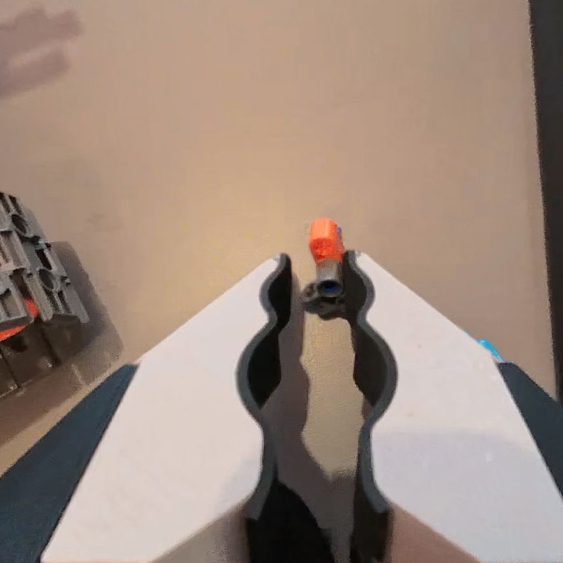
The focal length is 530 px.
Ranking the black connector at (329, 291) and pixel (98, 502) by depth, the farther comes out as the black connector at (329, 291).
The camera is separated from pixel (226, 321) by 10.6 cm.
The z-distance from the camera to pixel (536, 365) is 14.8 cm.
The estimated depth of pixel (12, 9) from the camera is 19.0 cm.
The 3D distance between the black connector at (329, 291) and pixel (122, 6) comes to 12.1 cm.
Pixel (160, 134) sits 17.6 cm from the camera.
